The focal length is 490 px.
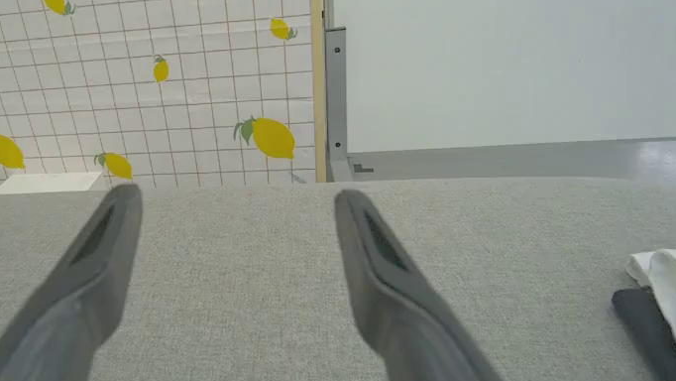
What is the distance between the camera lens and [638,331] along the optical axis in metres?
0.294

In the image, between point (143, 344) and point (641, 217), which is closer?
point (143, 344)

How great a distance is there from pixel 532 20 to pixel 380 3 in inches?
11.83

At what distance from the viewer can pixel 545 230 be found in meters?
0.396

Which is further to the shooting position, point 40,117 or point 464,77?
point 464,77

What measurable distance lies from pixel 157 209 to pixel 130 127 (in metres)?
0.591

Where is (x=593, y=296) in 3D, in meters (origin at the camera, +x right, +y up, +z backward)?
(0.145, -0.061, -0.327)

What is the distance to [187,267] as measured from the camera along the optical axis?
33.5cm

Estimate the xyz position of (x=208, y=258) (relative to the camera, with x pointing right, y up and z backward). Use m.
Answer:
(-0.092, -0.050, -0.344)

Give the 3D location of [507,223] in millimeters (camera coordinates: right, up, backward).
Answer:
(121, -24, -402)

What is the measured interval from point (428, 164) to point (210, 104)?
0.536 meters

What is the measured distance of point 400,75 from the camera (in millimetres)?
1089

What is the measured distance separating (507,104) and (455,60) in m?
0.155

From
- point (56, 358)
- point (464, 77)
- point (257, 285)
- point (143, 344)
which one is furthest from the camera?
point (464, 77)

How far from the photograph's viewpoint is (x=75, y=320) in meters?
0.068

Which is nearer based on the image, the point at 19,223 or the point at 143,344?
the point at 143,344

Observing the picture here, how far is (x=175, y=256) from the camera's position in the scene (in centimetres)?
34.6

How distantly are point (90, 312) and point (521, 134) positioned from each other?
1194mm

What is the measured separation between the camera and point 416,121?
44.99 inches

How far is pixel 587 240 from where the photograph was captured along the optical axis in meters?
0.384

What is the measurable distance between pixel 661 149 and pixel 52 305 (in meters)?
1.376

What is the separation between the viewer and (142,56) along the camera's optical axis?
85.7 centimetres

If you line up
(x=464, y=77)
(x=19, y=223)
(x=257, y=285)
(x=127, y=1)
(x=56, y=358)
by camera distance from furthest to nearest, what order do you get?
(x=464, y=77) → (x=127, y=1) → (x=19, y=223) → (x=257, y=285) → (x=56, y=358)
